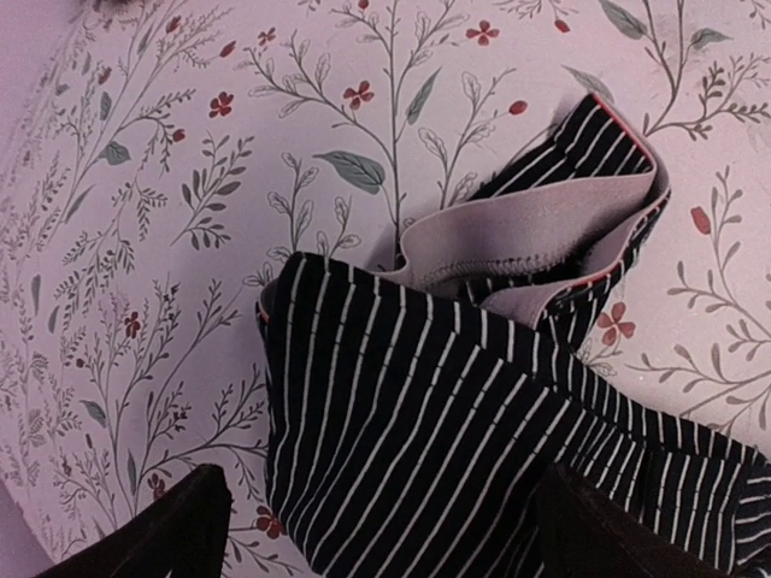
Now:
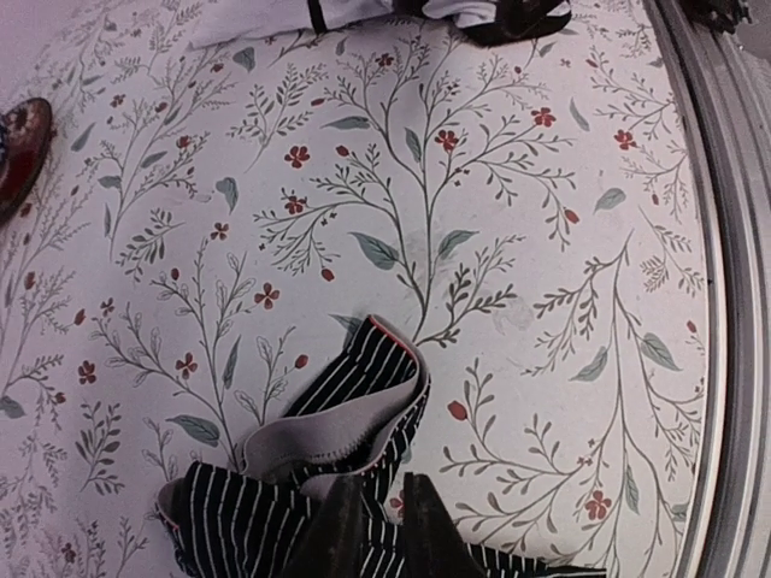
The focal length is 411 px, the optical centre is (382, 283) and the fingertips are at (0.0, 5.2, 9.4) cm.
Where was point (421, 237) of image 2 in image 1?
[673, 21]
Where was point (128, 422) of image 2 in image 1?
[259, 158]
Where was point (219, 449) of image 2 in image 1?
[379, 198]
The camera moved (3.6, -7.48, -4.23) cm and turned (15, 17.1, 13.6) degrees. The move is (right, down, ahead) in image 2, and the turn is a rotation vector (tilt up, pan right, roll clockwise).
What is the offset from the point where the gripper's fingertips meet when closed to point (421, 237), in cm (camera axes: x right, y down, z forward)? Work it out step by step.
Match in image 1: (673, 21)
Lens distortion: too large to triangulate
Depth ≈ 22.9 cm
Right of the camera = (x − centre x) × depth ÷ focal length = (421 − 382) × 22.9 ÷ 411 = 2.2 cm
Down from the camera = (y − centre y) × depth ÷ focal length = (237 − 283) × 22.9 ÷ 411 = -2.6 cm
Offset = (right, down, depth) − fingertips = (2.2, -2.6, 22.9) − (0.0, 5.2, 9.4) = (2.2, -7.8, 13.5) cm
If I closed now, would that point be between the fingertips? no
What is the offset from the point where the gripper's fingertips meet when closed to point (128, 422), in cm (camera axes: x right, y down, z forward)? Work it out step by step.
Match in image 1: (259, 158)
Lens distortion: too large to triangulate
Depth ≈ 20.3 cm
Right of the camera ≈ -15.1 cm
Down from the camera ≈ 8.3 cm
Offset = (right, down, depth) − fingertips = (-15.1, 8.3, 20.3) − (0.0, 5.2, 9.4) = (-15.1, 3.1, 10.9) cm
If I closed now, would that point be between the fingertips? no
